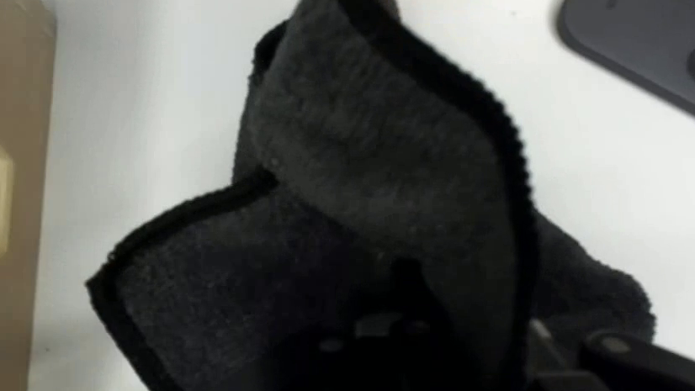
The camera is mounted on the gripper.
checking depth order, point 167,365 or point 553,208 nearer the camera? Point 167,365.
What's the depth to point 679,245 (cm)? 20.5cm.
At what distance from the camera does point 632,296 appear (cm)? 15.3cm.
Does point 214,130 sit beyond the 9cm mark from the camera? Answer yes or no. Yes.
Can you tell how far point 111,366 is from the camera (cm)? 18.8cm.
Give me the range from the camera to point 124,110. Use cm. 20.2cm.
